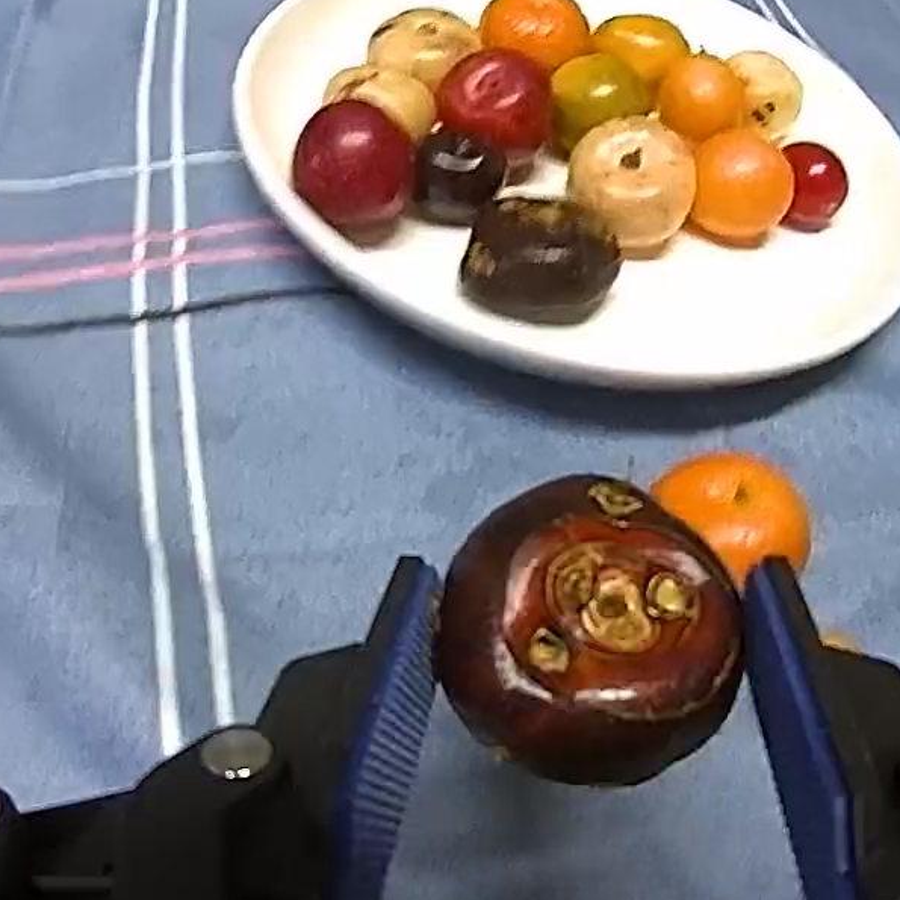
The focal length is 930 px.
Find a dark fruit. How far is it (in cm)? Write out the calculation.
Pixel: (584, 620)
Edge pixels: (469, 536), (705, 738)
Size in the image = sqrt((705 - 469)**2 + (738 - 536)**2) = 311 px
Actual size ~ 4.0 cm
Distance from the camera = focal length * actual size / size in the image = 930 * 4.0 / 311 = 12.0 cm
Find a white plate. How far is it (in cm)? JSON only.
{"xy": [702, 313], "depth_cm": 30.7}
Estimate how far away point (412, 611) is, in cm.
10.8
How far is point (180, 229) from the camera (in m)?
0.282
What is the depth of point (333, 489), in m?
0.237
